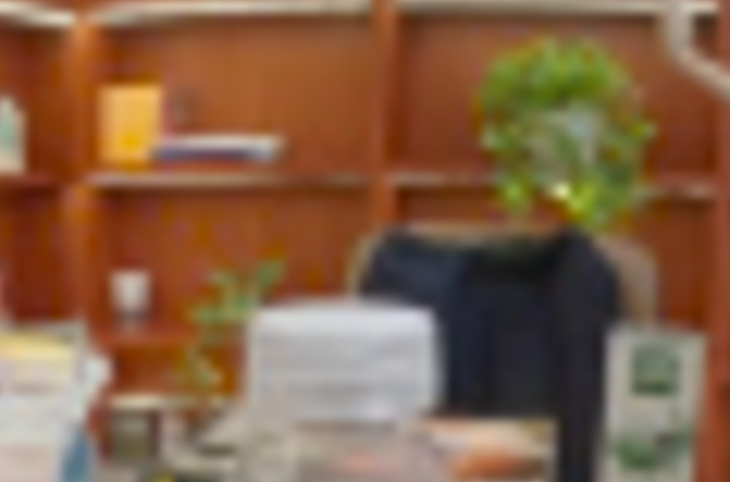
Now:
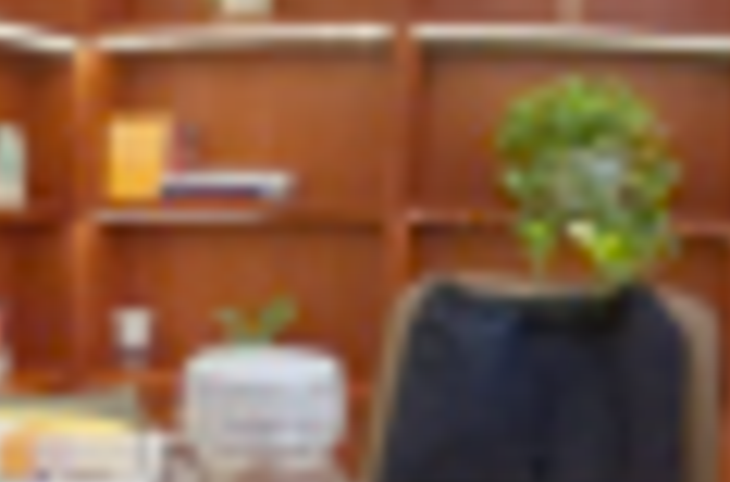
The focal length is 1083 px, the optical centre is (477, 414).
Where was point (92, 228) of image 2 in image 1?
[89, 192]
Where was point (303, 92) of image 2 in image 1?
[289, 59]
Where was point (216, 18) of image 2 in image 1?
out of view
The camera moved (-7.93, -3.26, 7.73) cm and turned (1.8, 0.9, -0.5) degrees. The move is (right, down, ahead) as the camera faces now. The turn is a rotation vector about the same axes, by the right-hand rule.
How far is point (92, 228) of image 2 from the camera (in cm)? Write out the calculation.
Same point in image 1: (89, 192)
Lens distortion: too large to triangulate
Depth by eye ≈ 260.0 cm
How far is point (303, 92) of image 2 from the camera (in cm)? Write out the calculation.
Same point in image 1: (289, 59)
Lens distortion: too large to triangulate
Depth by eye ≈ 259.9 cm
